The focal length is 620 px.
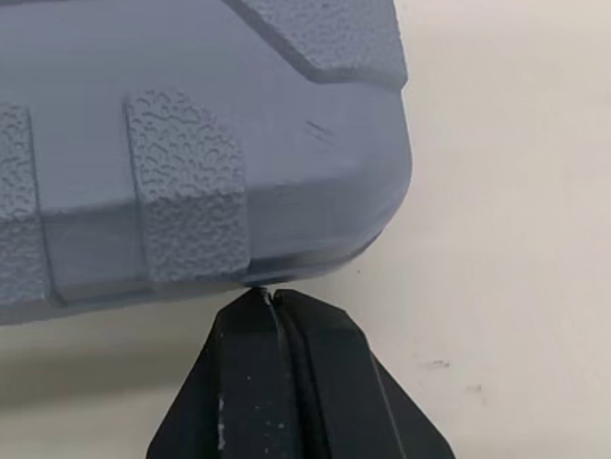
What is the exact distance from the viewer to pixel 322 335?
74mm

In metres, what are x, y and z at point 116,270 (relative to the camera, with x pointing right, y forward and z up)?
(-0.024, 0.076, -0.005)

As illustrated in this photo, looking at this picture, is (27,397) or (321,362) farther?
(27,397)

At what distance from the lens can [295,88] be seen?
0.082m

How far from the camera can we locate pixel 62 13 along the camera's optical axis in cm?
7.7

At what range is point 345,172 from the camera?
0.082 m

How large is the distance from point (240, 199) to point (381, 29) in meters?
0.032

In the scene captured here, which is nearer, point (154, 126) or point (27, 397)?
point (154, 126)

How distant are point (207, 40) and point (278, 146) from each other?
1.7cm

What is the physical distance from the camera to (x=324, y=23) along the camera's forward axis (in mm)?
85

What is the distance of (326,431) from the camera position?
61 mm

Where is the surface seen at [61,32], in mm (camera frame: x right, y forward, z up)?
(-31, 76, 25)

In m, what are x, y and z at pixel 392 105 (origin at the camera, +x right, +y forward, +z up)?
(0.011, 0.087, 0.017)

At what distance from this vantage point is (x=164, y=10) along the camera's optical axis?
80 mm

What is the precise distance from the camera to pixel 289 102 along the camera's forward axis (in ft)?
0.268

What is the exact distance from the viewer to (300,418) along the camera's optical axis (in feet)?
0.214

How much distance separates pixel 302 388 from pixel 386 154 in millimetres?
34

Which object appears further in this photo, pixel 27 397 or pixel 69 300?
pixel 27 397

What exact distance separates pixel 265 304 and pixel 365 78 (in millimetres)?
33

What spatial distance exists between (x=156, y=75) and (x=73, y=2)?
1.4 cm
